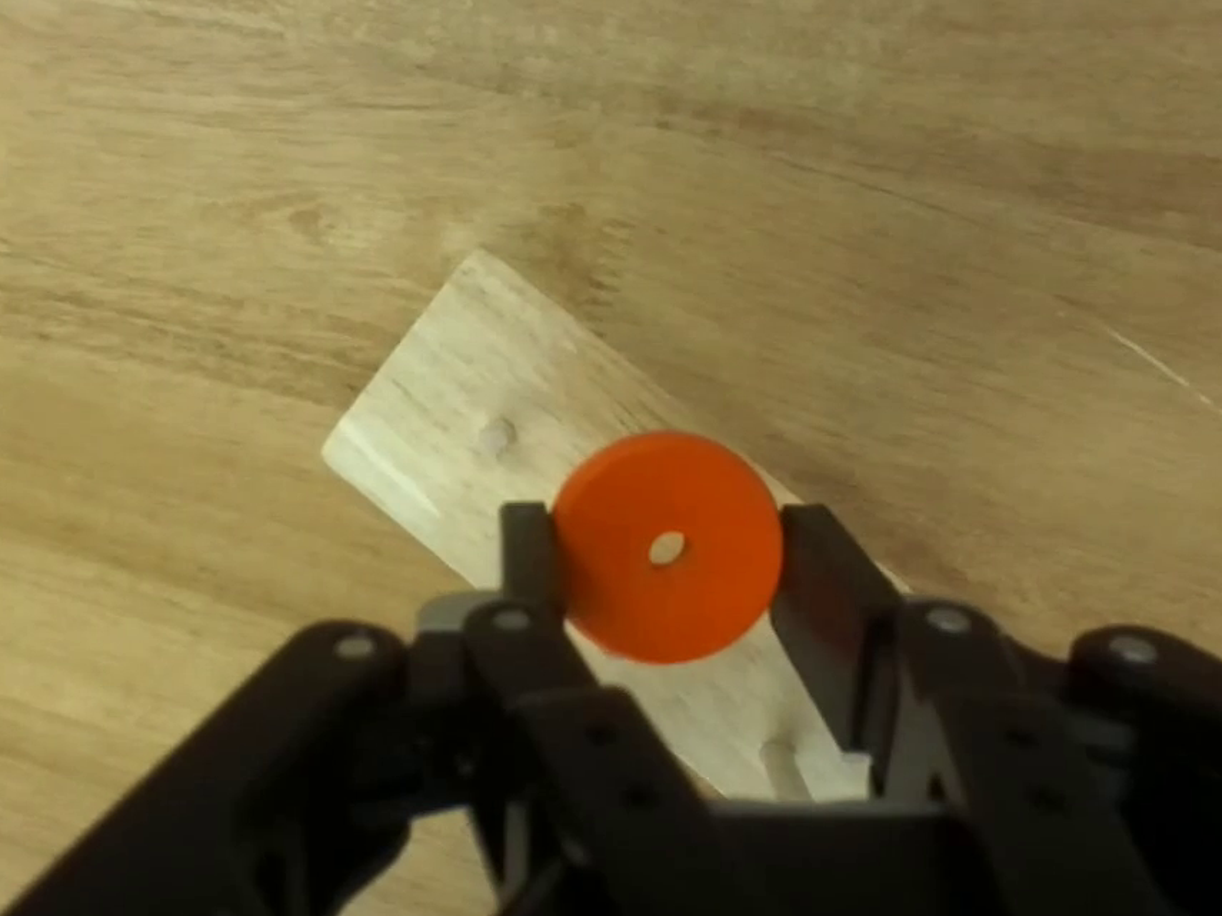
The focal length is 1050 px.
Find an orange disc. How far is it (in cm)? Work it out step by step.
Position in the image: (669, 600)
Edges: (652, 433), (690, 659)
Span in pixels = √((690 − 652)² + (659 − 433)²) = 229 px
Physical span ≈ 3.7 cm
Distance = focal length × physical span / span in pixels = 1050 × 3.7 / 229 = 17.0 cm
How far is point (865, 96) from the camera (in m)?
0.205
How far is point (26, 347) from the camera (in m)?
0.233
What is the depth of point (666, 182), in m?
0.212
